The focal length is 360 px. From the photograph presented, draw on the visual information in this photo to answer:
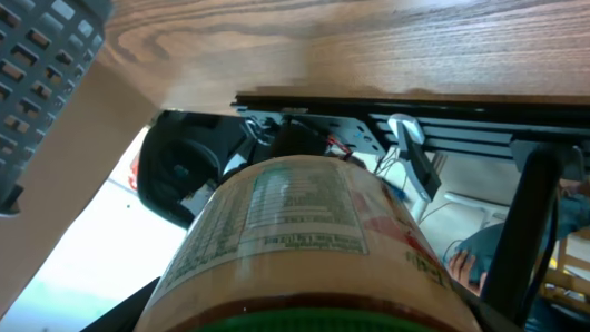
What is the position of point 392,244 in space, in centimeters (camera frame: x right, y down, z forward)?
(2.0, 1.6, 7.2)

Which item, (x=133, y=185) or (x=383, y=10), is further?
(x=133, y=185)

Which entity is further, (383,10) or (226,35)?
(226,35)

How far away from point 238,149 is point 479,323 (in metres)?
1.638

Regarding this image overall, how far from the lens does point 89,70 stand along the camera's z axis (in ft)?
2.463

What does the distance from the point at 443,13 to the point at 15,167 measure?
45.4 cm

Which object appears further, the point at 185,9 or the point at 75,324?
the point at 75,324

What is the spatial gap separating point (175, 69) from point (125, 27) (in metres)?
0.091

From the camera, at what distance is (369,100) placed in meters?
0.361

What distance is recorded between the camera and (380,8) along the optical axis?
249 mm

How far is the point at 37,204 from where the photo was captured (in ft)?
2.459

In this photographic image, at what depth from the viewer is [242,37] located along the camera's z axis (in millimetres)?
381

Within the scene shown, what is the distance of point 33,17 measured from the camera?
1.294 ft

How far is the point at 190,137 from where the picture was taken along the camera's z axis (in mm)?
1520

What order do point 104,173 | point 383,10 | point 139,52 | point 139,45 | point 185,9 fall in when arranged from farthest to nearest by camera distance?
point 104,173
point 139,52
point 139,45
point 185,9
point 383,10

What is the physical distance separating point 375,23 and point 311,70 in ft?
0.379

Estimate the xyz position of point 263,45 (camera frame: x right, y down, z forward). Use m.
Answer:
(-0.032, -0.125, 0.373)

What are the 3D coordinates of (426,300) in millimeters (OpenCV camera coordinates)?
(23, 24, 62)

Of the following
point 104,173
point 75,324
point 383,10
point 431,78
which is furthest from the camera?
point 75,324

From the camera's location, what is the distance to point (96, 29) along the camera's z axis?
450mm

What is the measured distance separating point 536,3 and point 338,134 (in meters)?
0.235

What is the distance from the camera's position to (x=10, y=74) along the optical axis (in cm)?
38.3

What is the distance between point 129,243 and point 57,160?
2.018 meters
